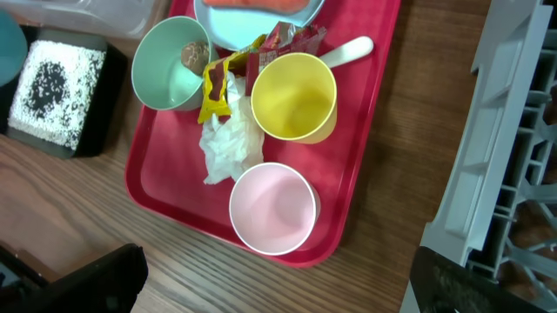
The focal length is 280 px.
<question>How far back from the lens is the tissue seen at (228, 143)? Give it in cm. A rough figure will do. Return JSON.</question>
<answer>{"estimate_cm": 29}</answer>
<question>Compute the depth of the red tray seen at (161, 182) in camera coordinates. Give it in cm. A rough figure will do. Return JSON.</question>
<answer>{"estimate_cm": 38}</answer>
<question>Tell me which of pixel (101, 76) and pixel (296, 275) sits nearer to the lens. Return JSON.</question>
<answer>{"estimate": "pixel (296, 275)"}</answer>
